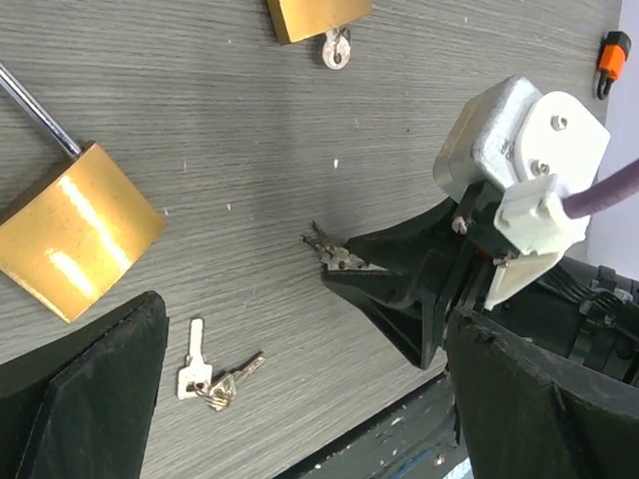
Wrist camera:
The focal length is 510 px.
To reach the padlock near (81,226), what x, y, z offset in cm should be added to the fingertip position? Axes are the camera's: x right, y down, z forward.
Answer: (-8.6, -2.8, 3.8)
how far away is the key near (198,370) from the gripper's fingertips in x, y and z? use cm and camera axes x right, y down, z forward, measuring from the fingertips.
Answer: (-5.9, 4.2, 10.6)
